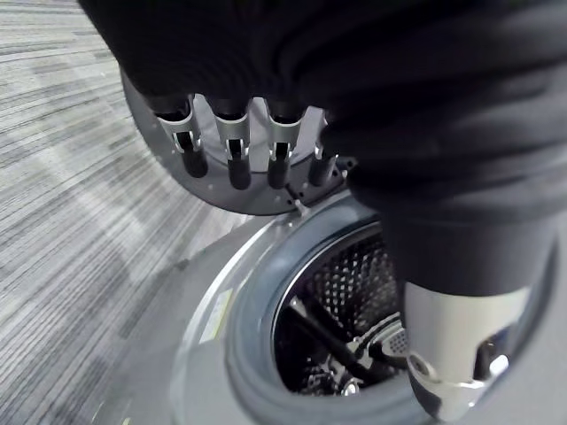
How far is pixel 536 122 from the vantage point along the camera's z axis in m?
0.044

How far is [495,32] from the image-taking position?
3.9cm

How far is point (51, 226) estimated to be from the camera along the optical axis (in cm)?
46.6

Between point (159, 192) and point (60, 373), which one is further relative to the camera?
point (159, 192)

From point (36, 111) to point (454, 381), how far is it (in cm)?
75.9

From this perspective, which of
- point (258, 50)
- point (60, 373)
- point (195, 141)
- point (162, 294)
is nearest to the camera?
point (258, 50)

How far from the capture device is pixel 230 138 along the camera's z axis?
0.161 meters

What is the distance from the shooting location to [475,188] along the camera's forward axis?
0.049 metres

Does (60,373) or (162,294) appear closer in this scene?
(60,373)

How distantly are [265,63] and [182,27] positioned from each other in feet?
0.071

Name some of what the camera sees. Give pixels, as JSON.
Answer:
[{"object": "drum", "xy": [337, 301]}]

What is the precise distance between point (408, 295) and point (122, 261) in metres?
0.594

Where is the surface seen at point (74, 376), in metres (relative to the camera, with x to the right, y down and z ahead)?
(-0.327, 0.237, 0.406)

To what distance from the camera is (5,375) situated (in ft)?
1.146

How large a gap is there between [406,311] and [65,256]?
573mm

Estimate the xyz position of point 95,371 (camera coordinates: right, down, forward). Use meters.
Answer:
(-0.311, 0.240, 0.428)

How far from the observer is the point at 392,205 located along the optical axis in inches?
2.39

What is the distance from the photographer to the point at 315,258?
1.517 feet
